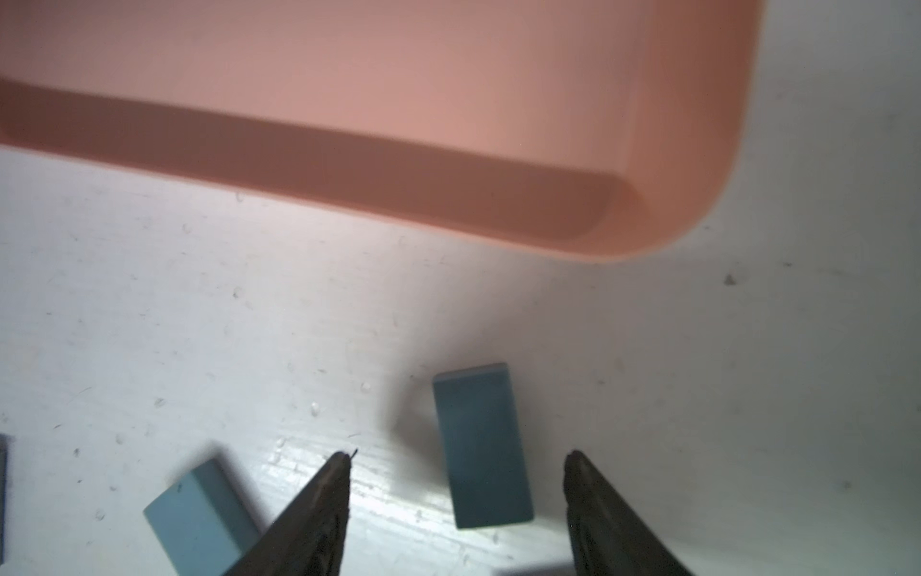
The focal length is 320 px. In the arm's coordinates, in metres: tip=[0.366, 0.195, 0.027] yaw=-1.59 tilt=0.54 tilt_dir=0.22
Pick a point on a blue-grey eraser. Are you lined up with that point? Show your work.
Blue-grey eraser: at (481, 443)
Spot straight below the gripper: (462, 458)
Gap right in the picture ~ 0.006 m
Gap up in the picture ~ 0.005 m
Picture right, in the arm's axes = (cos(yaw), sin(yaw)) = (cos(-1.59), sin(-1.59)) = (-0.019, -1.000)
Picture up, in the arm's axes = (-sin(yaw), cos(yaw)) = (1.000, -0.019)
Move = gap right * picture right + gap up * picture up = 0.006 * (-0.019, -1.000) + 0.005 * (1.000, -0.019) = (0.005, -0.006) m
Goal = tip + move = (0.366, 0.195) + (0.005, -0.006) = (0.371, 0.189) m
Distance to move = sqrt(0.005**2 + (-0.006)**2) = 0.008 m
Lined up (within 0.02 m)? 0.008 < 0.02, so yes
